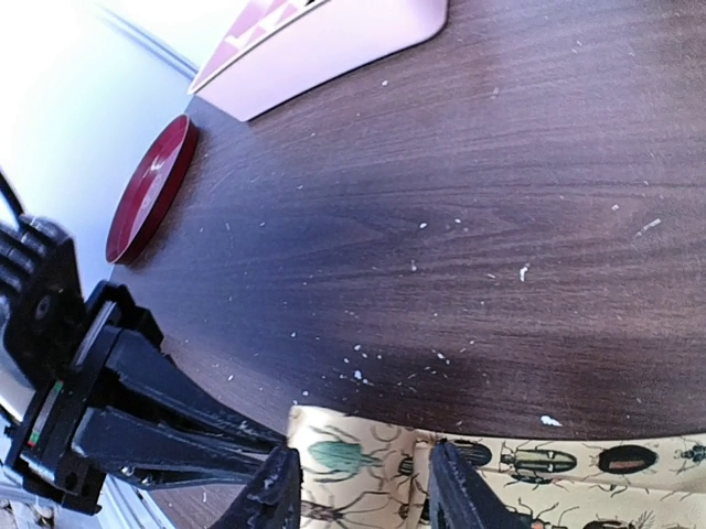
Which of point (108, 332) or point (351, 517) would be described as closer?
point (351, 517)

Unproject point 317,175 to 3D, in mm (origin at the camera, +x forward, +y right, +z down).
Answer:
(294, -33, -69)

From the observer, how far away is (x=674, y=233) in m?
0.12

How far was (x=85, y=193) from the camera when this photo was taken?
609mm

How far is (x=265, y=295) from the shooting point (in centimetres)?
27.6

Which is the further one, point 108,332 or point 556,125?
point 556,125

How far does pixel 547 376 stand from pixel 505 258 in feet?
0.20

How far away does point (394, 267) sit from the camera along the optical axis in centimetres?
21.2

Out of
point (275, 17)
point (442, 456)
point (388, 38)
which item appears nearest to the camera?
point (442, 456)

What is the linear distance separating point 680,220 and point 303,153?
28.6 centimetres

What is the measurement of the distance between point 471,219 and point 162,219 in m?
0.47

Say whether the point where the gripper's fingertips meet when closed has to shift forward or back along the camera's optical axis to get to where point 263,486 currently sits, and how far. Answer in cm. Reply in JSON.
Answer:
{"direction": "back", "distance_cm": 2.2}

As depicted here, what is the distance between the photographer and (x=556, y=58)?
0.19 meters

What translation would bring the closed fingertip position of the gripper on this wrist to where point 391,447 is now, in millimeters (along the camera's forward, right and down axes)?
(31, 10, 12)

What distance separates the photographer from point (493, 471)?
5.34 inches

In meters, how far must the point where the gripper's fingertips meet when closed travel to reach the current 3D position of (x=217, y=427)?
0.06

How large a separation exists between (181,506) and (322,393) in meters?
0.19

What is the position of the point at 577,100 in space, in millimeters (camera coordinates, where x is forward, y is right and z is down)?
(174, 124, -92)

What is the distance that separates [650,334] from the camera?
117 millimetres

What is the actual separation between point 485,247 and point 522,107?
0.09 metres

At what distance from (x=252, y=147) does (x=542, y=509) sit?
41.0 cm

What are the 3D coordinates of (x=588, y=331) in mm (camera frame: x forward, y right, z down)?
(135, 97, 29)

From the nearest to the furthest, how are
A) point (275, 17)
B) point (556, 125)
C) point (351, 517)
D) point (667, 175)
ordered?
point (351, 517)
point (667, 175)
point (556, 125)
point (275, 17)

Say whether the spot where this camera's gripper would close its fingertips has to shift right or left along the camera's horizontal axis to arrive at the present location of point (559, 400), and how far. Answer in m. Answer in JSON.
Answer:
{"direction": "right", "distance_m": 0.081}

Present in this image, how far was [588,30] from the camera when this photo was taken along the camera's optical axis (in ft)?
0.60

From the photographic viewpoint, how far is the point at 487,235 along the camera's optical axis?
0.18 m
